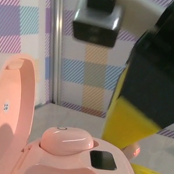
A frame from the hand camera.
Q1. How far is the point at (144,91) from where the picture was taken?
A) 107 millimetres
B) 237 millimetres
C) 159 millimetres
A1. C

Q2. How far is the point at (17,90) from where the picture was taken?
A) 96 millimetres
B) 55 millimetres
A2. A

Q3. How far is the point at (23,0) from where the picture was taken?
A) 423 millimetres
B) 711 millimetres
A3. B

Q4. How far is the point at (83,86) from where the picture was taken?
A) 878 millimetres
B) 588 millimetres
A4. A

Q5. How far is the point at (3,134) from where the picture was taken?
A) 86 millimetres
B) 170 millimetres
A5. A

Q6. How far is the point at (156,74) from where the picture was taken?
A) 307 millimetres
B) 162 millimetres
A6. B

